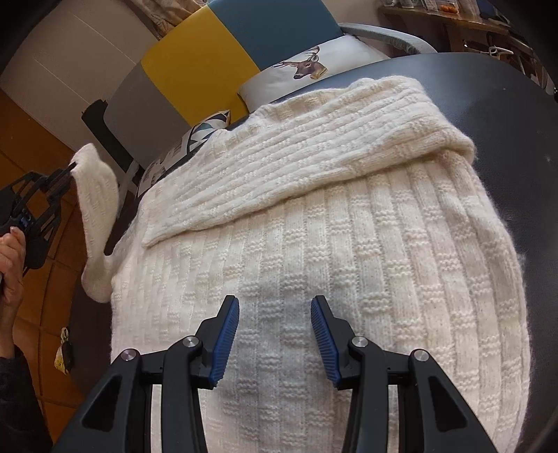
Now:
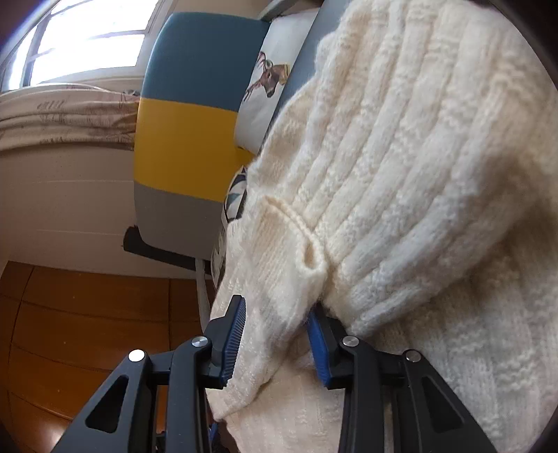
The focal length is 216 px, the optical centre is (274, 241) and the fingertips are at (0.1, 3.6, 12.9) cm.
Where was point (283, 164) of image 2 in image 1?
[291, 114]
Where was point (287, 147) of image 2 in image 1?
[301, 108]
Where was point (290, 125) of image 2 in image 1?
[314, 99]
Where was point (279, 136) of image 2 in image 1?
[302, 100]
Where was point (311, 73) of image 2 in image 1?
[345, 88]
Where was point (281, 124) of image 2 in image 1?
[309, 96]
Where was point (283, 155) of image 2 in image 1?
[295, 110]
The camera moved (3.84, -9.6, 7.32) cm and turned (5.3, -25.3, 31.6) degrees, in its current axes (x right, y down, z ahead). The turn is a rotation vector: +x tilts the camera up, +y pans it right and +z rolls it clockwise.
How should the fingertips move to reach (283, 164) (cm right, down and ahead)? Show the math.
Match in image 1: (291, 114)
Lens distortion: too large to triangulate
Depth ≈ 15.9 cm
Right of the camera ≈ 0.6 cm
Down from the camera ≈ -6.0 cm
Offset = (right, down, depth) - fingertips = (0.6, -6.0, 15.9) - (0.1, 3.6, 12.9) = (0.5, -9.6, 3.0) cm
Between the fingers? no
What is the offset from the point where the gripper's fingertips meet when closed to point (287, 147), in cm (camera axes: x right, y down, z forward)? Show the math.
Match in image 1: (301, 108)
Lens distortion: too large to triangulate
Depth ≈ 14.9 cm
Right of the camera ≈ 1.0 cm
Down from the camera ≈ -7.0 cm
Offset = (right, down, depth) - fingertips = (1.0, -7.0, 14.9) - (0.1, 3.6, 12.9) = (0.9, -10.6, 2.0) cm
Between the fingers? no
